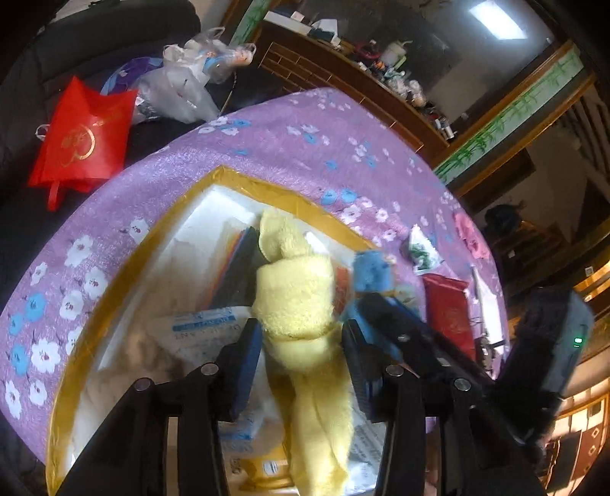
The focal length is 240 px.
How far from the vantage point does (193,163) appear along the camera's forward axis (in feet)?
0.58

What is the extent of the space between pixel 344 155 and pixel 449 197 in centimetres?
47.4

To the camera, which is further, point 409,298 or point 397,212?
point 397,212

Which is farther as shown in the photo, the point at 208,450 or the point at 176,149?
the point at 176,149

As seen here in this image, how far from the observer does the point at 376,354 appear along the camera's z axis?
0.09 m

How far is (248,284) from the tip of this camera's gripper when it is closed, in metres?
0.04

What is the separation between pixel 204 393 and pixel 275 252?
0.10 metres

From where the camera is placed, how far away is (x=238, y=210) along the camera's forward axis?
0.633 feet

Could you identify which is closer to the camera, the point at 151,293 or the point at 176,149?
the point at 151,293

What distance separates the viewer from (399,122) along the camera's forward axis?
937 millimetres

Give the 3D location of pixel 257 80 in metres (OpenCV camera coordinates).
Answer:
(-0.209, -0.873, 0.857)

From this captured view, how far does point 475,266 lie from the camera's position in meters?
0.49

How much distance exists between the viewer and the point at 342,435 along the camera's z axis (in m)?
0.10

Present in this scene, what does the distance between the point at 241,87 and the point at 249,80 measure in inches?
3.79

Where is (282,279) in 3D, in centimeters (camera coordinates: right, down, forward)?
(-1.0, 0.9, 12.9)

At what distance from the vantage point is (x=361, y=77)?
32.36 inches

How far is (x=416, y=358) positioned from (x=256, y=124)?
0.30 meters

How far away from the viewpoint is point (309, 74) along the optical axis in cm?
87.9

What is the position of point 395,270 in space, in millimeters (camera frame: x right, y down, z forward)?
(119, 10, 278)

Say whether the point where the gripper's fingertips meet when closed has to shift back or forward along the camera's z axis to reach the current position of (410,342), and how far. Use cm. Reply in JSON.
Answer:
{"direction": "back", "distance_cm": 1.9}

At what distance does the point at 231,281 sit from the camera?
13.8 cm

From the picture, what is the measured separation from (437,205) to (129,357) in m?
0.63

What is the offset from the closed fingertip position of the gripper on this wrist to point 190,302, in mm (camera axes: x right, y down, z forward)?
(-71, -9, 6)

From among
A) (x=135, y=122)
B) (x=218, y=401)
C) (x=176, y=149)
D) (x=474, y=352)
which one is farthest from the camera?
(x=135, y=122)

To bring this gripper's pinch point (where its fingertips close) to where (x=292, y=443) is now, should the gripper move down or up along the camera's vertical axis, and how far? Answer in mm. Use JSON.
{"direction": "down", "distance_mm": 61}

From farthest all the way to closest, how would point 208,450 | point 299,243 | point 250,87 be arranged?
point 250,87 → point 299,243 → point 208,450

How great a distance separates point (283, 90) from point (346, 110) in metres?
0.70
